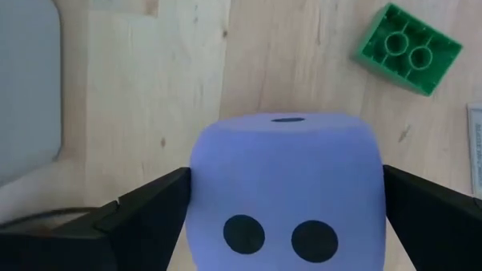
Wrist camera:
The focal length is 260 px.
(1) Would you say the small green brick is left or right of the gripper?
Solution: right
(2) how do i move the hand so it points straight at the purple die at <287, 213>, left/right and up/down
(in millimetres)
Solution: 0 to the right; 5 down
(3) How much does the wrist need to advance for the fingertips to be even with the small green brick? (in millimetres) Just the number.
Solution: 47
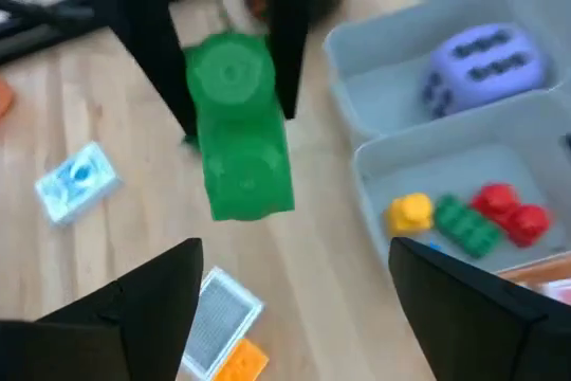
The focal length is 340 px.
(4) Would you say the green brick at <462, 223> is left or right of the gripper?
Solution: right
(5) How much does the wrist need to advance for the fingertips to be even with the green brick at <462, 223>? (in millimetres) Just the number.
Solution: 198
